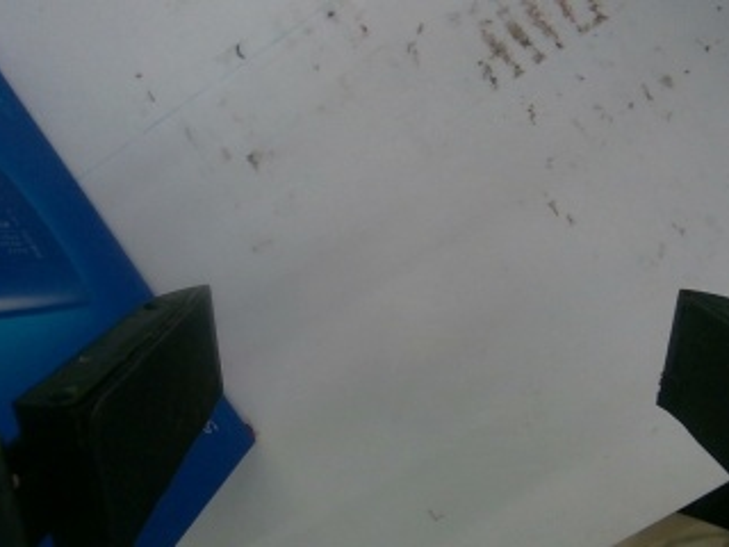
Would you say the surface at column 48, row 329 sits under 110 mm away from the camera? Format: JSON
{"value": false}

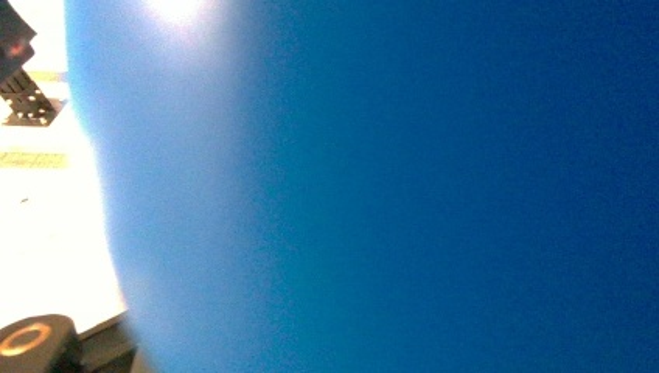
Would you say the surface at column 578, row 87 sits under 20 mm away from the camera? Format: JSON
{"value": false}

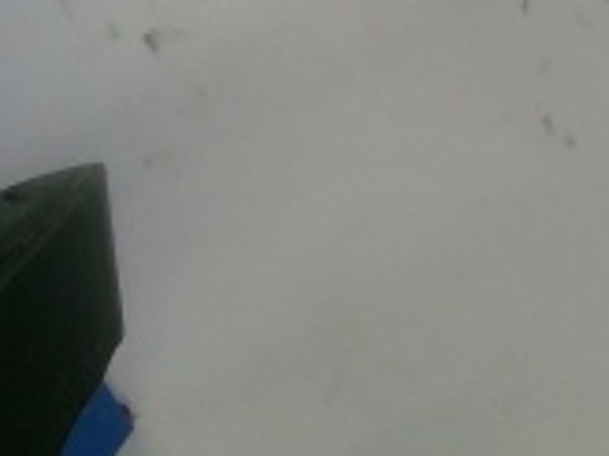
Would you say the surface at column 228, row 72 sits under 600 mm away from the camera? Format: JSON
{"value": true}

